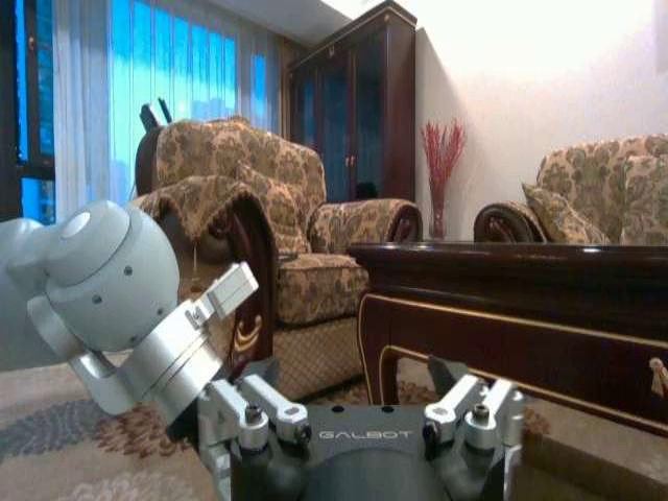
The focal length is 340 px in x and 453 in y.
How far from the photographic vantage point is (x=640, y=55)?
6.565ft

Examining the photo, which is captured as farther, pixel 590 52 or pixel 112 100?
pixel 112 100

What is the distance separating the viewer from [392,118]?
2.96 meters

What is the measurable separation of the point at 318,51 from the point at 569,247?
3.45 metres

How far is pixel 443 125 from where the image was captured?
297.2cm

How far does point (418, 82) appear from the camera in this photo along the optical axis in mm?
3165

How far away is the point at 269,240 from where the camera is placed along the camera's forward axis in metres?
1.14

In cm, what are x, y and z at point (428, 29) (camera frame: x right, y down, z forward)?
(82.9, -155.6, 308.0)

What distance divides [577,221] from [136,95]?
11.345 ft

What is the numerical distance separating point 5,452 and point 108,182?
7.438 ft

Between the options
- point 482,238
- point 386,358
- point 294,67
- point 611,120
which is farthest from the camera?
point 294,67

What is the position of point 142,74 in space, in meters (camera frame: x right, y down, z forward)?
(-1.793, -1.248, 3.071)

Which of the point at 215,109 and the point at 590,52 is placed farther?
the point at 215,109

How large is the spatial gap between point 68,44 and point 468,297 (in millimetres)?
3418

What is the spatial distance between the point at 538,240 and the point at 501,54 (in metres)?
1.49

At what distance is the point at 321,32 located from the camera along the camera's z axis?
380.6cm

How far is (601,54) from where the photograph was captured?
2136 millimetres

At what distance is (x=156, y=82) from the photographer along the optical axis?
316.0cm

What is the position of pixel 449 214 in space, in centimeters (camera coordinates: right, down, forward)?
(96.6, -27.2, 292.8)

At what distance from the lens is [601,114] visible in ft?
7.01

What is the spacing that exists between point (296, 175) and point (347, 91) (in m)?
1.65

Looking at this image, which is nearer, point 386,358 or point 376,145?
point 386,358

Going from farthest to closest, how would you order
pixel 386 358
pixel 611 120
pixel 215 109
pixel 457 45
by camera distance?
pixel 215 109
pixel 457 45
pixel 611 120
pixel 386 358
